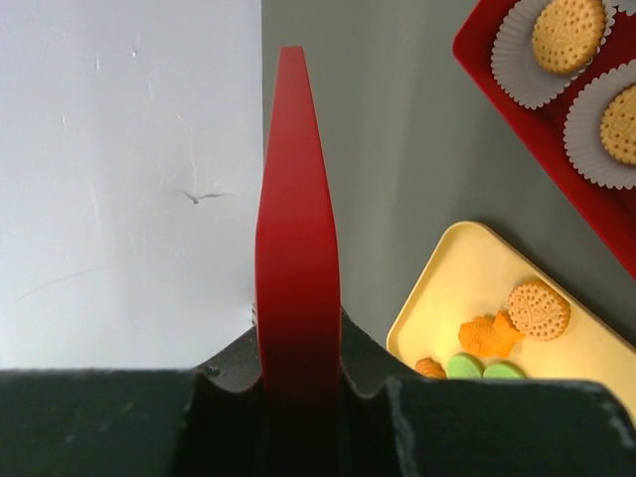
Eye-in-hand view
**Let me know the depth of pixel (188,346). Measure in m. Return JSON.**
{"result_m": 0.851}

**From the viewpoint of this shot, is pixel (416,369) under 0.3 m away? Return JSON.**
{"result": false}

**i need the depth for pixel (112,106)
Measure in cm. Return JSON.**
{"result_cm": 63.0}

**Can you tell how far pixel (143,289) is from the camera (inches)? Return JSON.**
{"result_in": 29.8}

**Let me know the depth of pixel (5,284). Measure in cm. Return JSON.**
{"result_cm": 63.3}

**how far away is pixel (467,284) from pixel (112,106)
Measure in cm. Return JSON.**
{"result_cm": 60.3}

